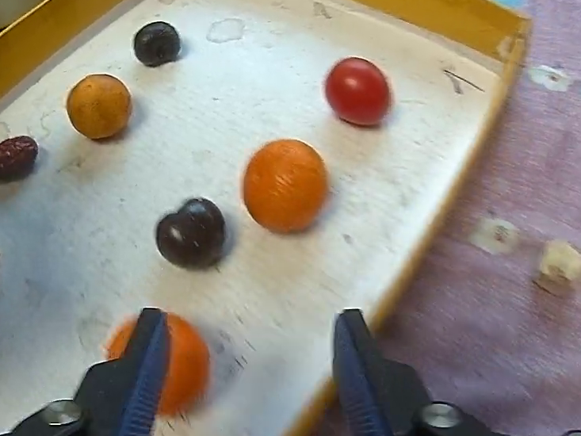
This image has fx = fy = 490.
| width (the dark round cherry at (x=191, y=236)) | 26 millimetres |
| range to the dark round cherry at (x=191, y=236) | 178 millimetres |
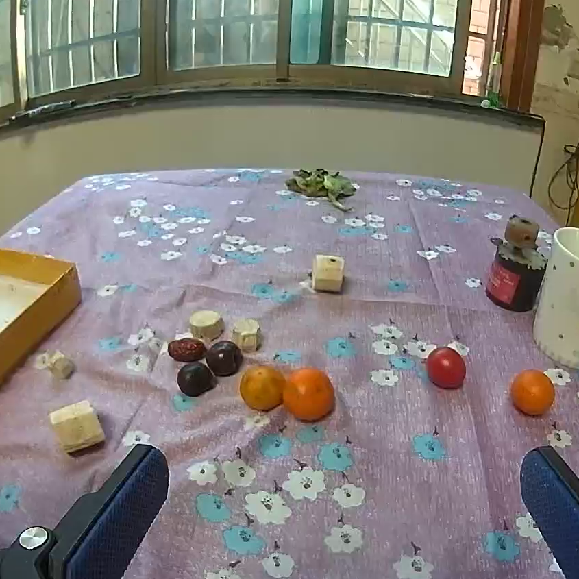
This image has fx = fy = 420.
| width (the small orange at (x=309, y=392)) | 33 millimetres |
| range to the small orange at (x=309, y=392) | 272 millimetres |
